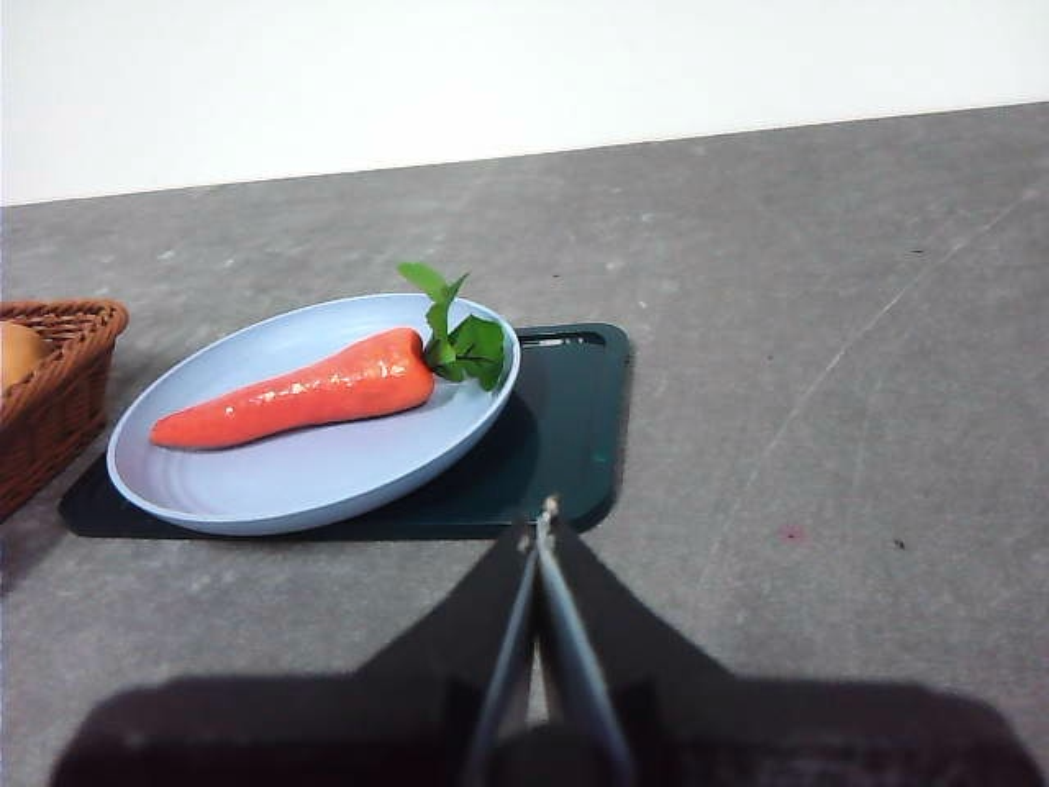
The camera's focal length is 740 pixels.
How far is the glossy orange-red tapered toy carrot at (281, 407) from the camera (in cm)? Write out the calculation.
Real span ≈ 13.4 cm
Edge pixels: (167, 446), (425, 360)
Span in pixels = √((425 − 167)² + (446 − 360)²) = 272 px
Depth = focal length × real span ÷ span in pixels = 740 × 13.4 ÷ 272 = 36.5 cm
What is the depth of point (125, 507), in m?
0.35
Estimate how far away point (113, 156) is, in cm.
85.9
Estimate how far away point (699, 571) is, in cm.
27.8
